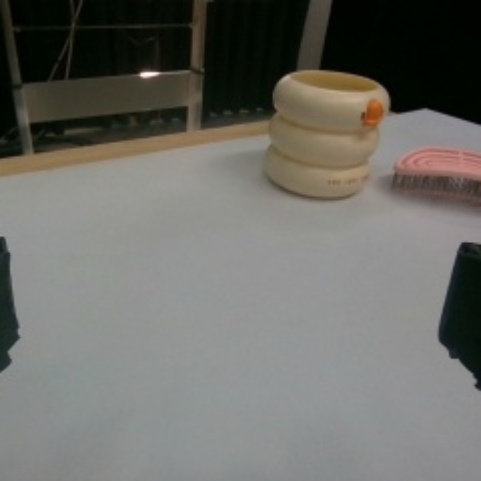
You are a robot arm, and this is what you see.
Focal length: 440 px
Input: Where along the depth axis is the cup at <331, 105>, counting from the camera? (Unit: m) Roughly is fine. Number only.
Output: 0.36
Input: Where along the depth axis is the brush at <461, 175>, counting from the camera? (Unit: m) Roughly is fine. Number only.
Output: 0.40
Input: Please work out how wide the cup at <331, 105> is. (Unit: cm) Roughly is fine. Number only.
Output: 10
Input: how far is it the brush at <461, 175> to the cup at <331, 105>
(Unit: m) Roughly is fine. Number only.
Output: 0.15
